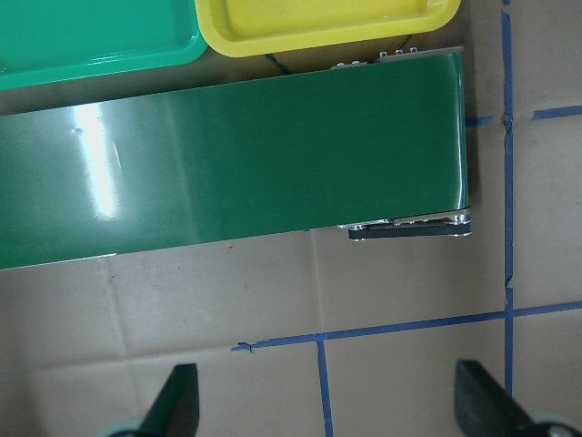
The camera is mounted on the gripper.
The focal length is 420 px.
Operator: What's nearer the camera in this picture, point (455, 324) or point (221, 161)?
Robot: For point (455, 324) versus point (221, 161), closer to the camera is point (221, 161).
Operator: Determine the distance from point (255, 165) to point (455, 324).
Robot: Going straight from point (255, 165) to point (455, 324) covers 32.8 centimeters.
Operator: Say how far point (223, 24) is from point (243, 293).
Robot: The distance from point (223, 24) to point (243, 293) is 30.4 centimeters.
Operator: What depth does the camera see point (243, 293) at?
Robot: From the viewpoint of this photo, point (243, 293) is 51.5 centimeters away.
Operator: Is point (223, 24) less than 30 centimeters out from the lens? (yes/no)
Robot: no
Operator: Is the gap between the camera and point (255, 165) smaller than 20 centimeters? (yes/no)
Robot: no
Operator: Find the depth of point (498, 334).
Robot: Point (498, 334) is at a depth of 53.4 centimeters.
